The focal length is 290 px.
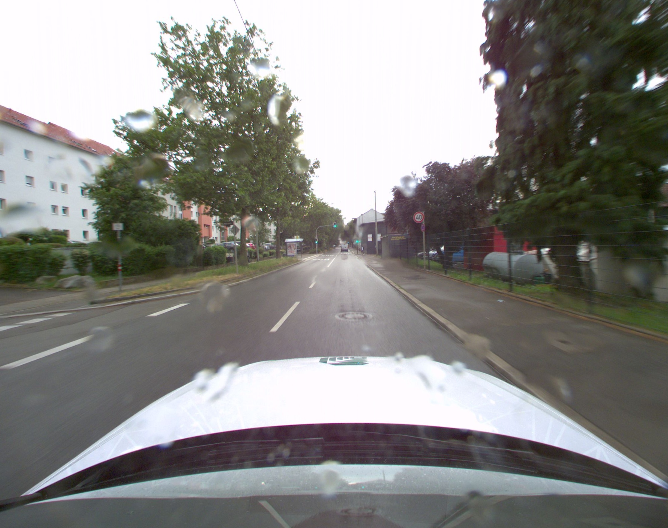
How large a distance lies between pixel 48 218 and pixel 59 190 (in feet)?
11.9

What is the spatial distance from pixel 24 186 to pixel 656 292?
46.9 m

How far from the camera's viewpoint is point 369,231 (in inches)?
2080

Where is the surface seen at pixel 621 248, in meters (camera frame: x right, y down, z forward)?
(7.61, -0.41, 7.53)

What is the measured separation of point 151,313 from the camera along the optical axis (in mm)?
7515

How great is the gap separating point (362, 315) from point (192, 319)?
378 cm

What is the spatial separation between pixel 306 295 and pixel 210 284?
187 inches

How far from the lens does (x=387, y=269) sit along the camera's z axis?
17.6 metres

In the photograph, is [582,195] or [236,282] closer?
[582,195]

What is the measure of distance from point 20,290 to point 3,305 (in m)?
3.47

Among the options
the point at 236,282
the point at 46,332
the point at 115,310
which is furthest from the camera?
the point at 236,282

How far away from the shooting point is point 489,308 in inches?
247

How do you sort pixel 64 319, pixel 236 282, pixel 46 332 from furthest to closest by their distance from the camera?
pixel 236 282 > pixel 64 319 > pixel 46 332

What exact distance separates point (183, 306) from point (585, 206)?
10068 mm

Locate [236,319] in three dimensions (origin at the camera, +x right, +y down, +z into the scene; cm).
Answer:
(-217, 119, 661)

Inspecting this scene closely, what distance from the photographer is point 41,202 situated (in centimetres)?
3162

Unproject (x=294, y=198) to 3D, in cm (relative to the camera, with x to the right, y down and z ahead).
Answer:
(-366, -611, 2692)

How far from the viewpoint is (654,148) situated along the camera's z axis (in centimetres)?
435

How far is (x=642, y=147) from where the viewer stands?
4.23 meters

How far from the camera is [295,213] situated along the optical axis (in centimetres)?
3050

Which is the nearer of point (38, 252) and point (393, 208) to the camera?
point (38, 252)

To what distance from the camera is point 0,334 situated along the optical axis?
6.29 m

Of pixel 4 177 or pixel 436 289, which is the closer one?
pixel 436 289
